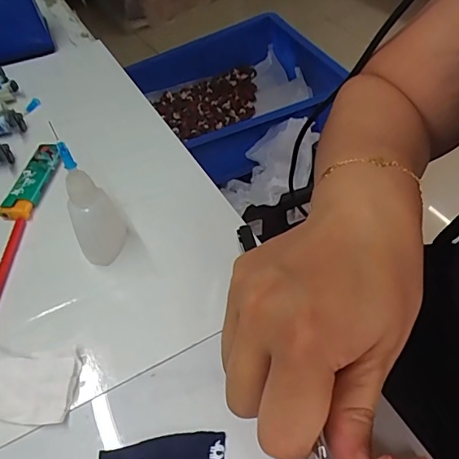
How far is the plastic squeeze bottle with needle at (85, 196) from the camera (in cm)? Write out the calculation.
Edge pixels: (50, 121), (104, 265)
Actual size ≈ 9.7 cm
Size in pixels = √((104 − 50)² + (265 − 121)²) = 154 px
Focal length ≈ 450 px
Distance = focal length × actual size ÷ size in pixels = 450 × 9.7 ÷ 154 = 28.3 cm
